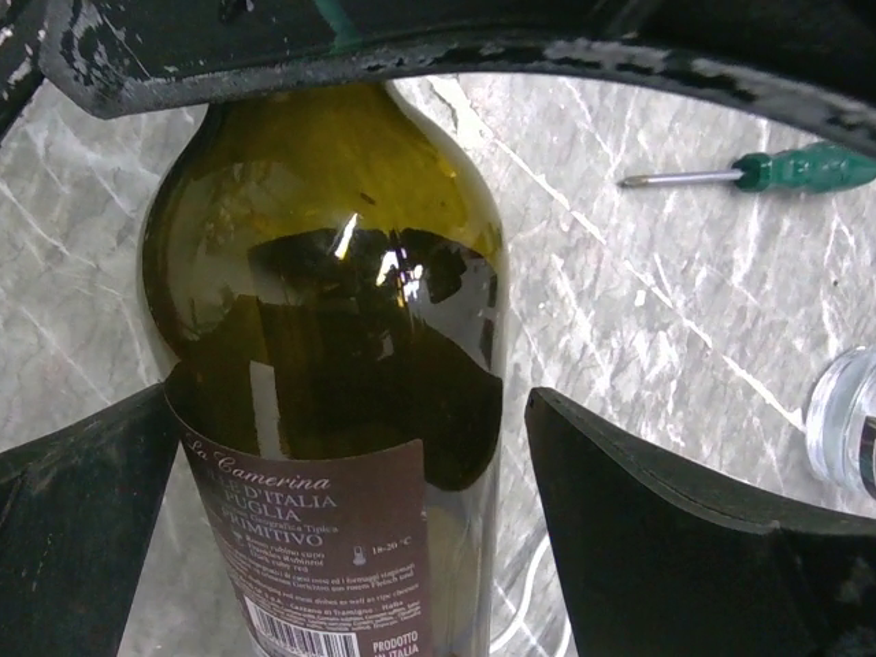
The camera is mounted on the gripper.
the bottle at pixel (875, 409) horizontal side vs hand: right
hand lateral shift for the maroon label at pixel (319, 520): left 0.4 centimeters
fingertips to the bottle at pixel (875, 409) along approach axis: 9.7 centimeters
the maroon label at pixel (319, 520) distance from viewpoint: 11.0 centimeters
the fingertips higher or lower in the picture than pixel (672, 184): lower
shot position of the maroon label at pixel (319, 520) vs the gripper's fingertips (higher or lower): lower
